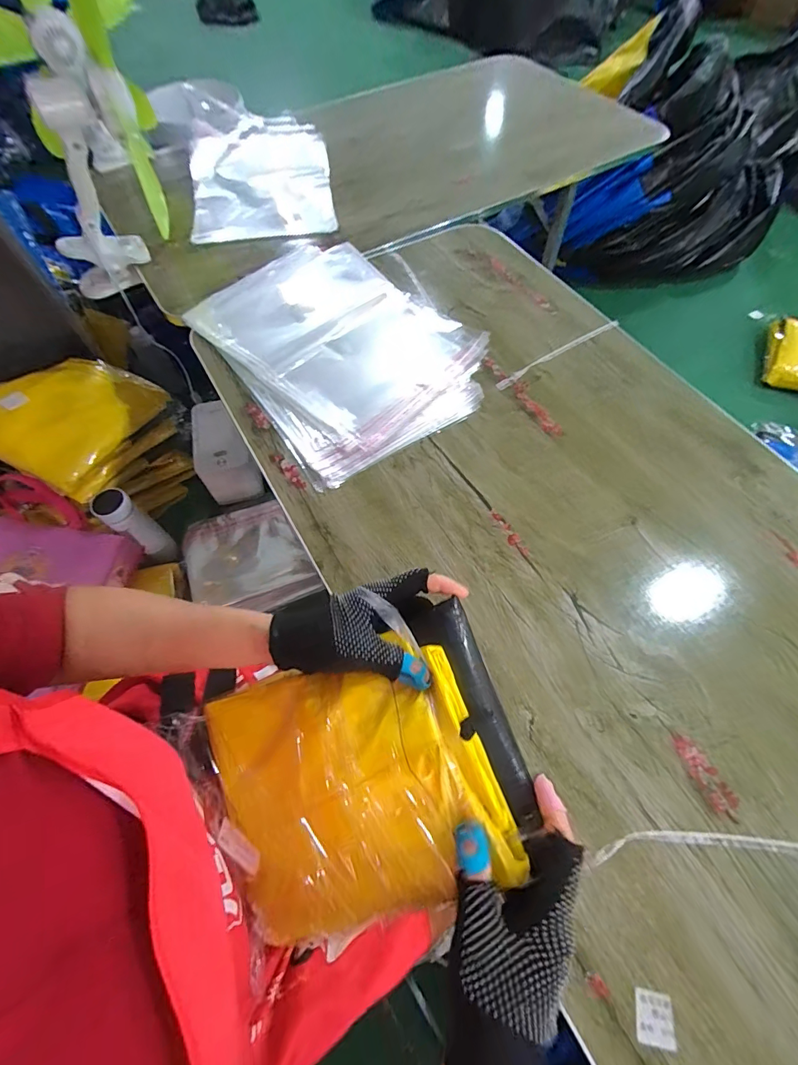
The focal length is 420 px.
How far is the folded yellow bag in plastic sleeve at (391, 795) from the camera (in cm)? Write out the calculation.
Endpoints: (219, 842), (510, 725)
Actual size ≈ 23.2 cm
Apparent size = √((510 − 219)² + (842 − 725)²) = 314 px
Depth = focal length × actual size / apparent size = 420 × 23.2 / 314 = 31.0 cm
